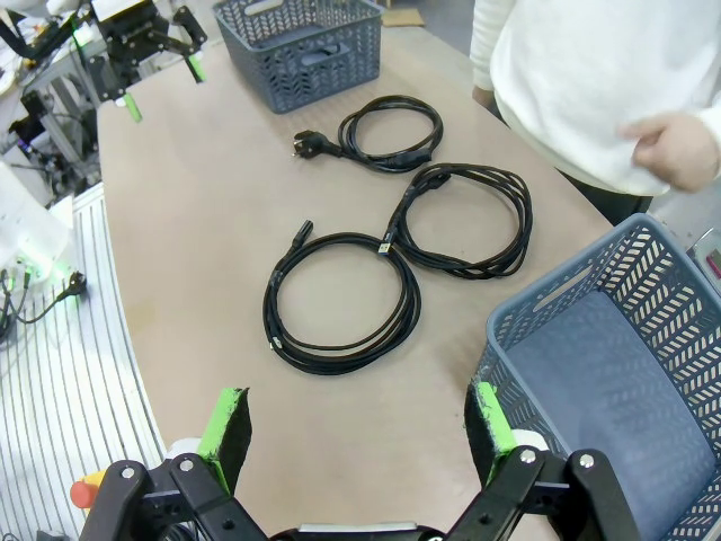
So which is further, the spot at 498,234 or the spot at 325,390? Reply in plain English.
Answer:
The spot at 498,234, by depth.
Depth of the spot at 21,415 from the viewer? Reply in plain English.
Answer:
Estimated at 524 millimetres.
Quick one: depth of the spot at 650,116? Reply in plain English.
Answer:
About 372 millimetres.
